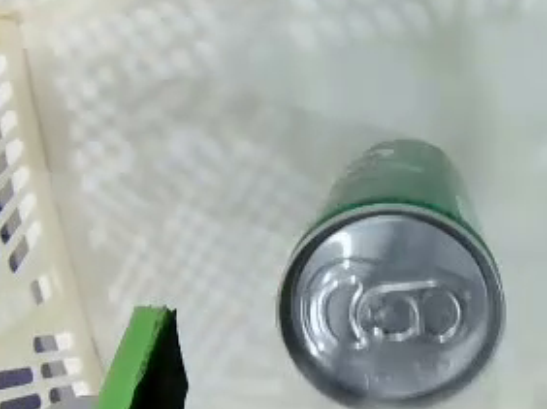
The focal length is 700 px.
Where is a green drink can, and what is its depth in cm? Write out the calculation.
Pixel: (392, 293)
Edge pixels: (279, 323), (483, 241)
Span in the image = √((483 - 279)² + (323 - 241)²) = 220 px
True span ≈ 5.0 cm
Depth = focal length × true span / span in the image = 700 × 5.0 / 220 = 15.9 cm
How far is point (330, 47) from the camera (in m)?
0.28
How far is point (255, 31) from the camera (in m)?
0.28
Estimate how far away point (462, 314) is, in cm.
15.6
